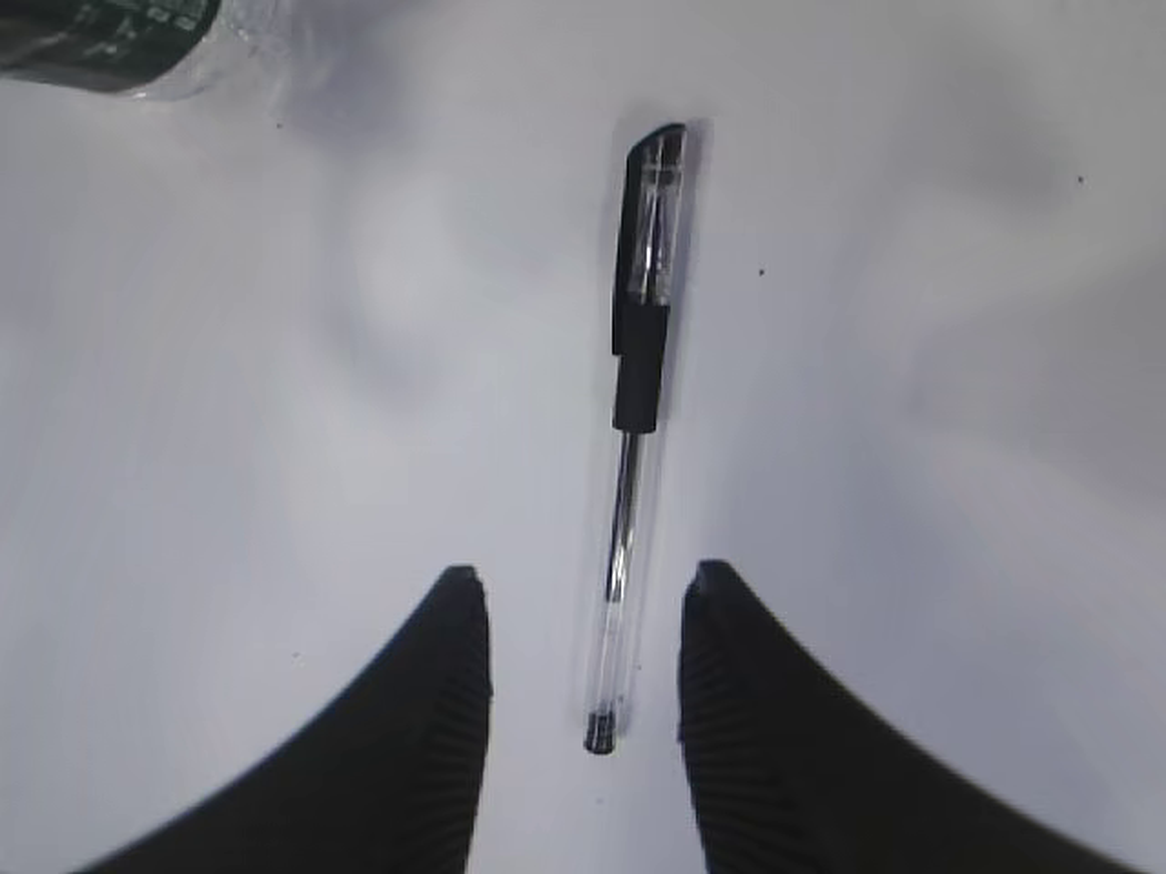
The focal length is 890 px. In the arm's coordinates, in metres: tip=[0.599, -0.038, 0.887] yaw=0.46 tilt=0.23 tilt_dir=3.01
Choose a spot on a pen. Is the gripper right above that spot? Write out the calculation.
Pen: at (638, 365)
Spot straight below the gripper: (642, 402)
Offset right in the image: about -0.001 m
Offset up in the image: about 0.008 m
Image right, in the arm's axes = (cos(yaw), sin(yaw)) = (cos(0.46), sin(0.46)) = (0.896, 0.444)
Image up, in the arm's axes = (-sin(yaw), cos(yaw)) = (-0.444, 0.896)
Move = offset right * image right + offset up * image up = -0.001 * (0.896, 0.444) + 0.008 * (-0.444, 0.896) = (-0.004, 0.007) m
New position = tip + move = (0.599, -0.038) + (-0.004, 0.007) = (0.595, -0.031) m
Length of the move = sqrt((-0.004)^2 + 0.007^2) = 0.008 m
Lined up (within 0.02 m)? 0.008 < 0.02, so yes
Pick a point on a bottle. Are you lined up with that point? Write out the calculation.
Bottle: at (110, 37)
Spot straight below the gripper: (642, 402)
Offset right in the image: about -0.099 m
Offset up in the image: about 0.075 m
Image right, in the arm's axes = (cos(yaw), sin(yaw)) = (cos(0.46), sin(0.46)) = (0.896, 0.444)
Image up, in the arm's axes = (-sin(yaw), cos(yaw)) = (-0.444, 0.896)
Move = offset right * image right + offset up * image up = -0.099 * (0.896, 0.444) + 0.075 * (-0.444, 0.896) = (-0.122, 0.023) m
New position = tip + move = (0.599, -0.038) + (-0.122, 0.023) = (0.477, -0.015) m
Length of the move = sqrt((-0.122)^2 + 0.023^2) = 0.124 m
Lined up (within 0.02 m)? 0.124 >= 0.02, so no
